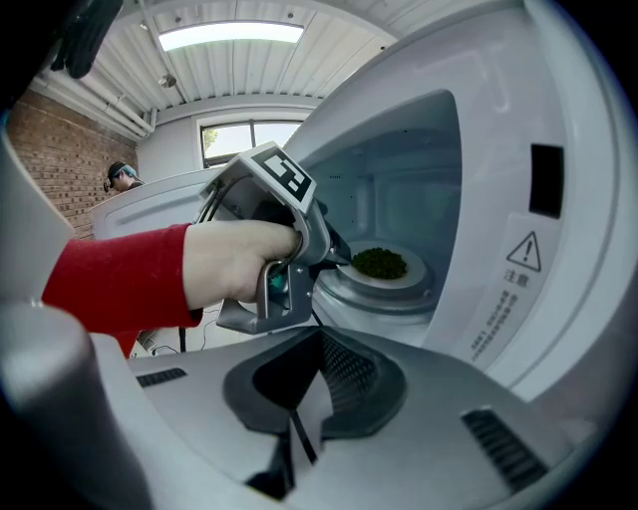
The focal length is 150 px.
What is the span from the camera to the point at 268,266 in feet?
0.38

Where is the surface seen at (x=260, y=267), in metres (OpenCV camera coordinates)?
(-0.048, 0.013, 0.116)

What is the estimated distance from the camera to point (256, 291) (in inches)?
4.53

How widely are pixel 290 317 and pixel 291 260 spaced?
4.9cm

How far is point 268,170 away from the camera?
10.7cm

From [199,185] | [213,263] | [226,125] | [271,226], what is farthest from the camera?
[226,125]

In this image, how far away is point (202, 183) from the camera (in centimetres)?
18.0

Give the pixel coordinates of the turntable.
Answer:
(385, 296)

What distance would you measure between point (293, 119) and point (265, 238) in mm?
3105

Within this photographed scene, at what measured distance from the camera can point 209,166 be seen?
6.332 feet

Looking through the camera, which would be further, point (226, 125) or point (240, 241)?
point (226, 125)

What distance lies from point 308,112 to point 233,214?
2947 millimetres

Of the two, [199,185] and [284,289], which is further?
[199,185]

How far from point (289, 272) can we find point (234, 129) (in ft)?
10.03

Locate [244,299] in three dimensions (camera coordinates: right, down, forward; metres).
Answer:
(-0.063, 0.040, 0.114)

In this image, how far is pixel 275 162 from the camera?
115 millimetres

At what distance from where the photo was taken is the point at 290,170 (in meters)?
0.12

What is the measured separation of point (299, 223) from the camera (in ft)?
0.38
